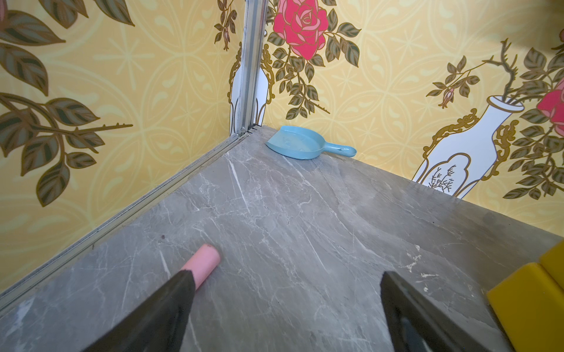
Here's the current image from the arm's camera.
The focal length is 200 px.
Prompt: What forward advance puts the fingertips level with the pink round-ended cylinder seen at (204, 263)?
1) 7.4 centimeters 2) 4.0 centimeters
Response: 1)

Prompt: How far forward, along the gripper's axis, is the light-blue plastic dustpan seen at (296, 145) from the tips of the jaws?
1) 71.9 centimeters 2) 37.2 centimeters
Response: 2)

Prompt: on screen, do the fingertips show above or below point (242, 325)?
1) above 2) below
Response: 1)

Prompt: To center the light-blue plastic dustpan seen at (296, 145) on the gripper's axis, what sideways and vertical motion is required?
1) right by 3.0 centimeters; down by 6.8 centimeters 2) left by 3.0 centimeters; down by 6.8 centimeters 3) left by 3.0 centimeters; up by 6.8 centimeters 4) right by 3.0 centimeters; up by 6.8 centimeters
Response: 1)

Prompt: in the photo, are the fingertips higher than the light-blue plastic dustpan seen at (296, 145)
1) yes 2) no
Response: 2)

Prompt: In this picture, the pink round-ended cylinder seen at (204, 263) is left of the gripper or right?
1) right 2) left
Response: 2)

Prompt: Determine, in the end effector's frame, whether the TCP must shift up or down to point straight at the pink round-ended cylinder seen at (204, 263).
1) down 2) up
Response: 1)

